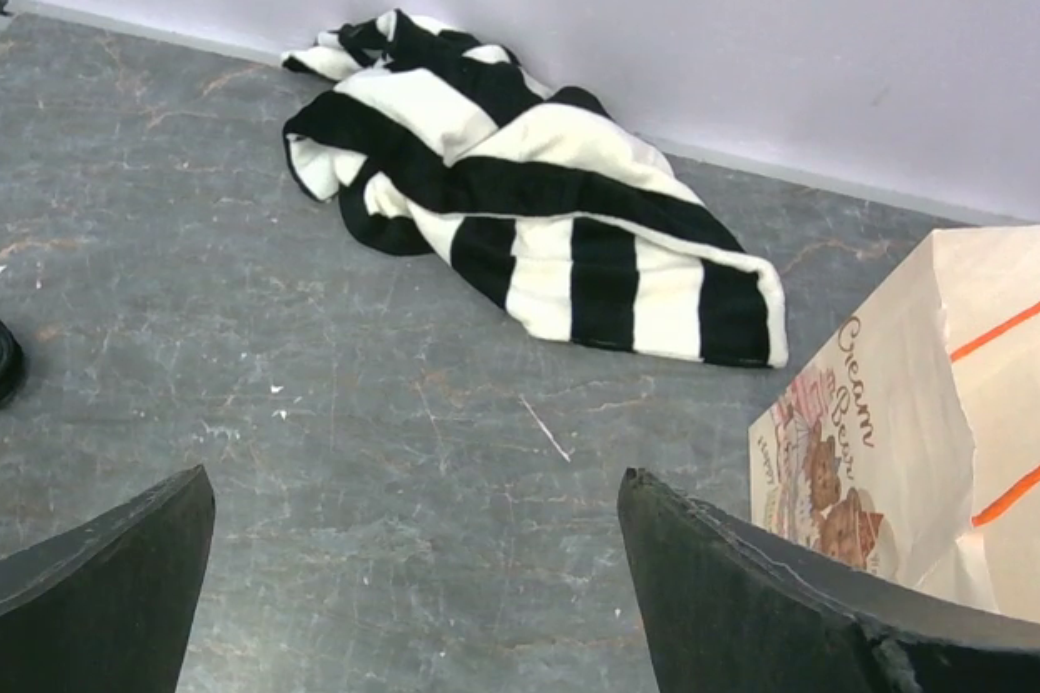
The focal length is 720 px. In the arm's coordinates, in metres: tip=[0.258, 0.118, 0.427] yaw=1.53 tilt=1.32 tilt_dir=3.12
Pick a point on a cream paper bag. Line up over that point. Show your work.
Cream paper bag: at (942, 440)
Going straight down, the gripper lands at: (461, 660)
Offset right in the image ≈ 0.217 m
Offset up in the image ≈ 0.069 m
Image right, in the arm's axes = (cos(yaw), sin(yaw)) = (cos(1.53), sin(1.53)) = (0.041, 0.999)
Image up, in the arm's axes = (-sin(yaw), cos(yaw)) = (-0.999, 0.041)
Move = offset right × image right + offset up × image up = 0.217 × (0.041, 0.999) + 0.069 × (-0.999, 0.041) = (-0.060, 0.220) m
Goal = tip + move = (0.258, 0.118) + (-0.060, 0.220) = (0.198, 0.338) m
Length of the move = √((-0.060)² + 0.220²) = 0.228 m
Already lined up (within 0.02 m)? 0.228 ≥ 0.02, so no
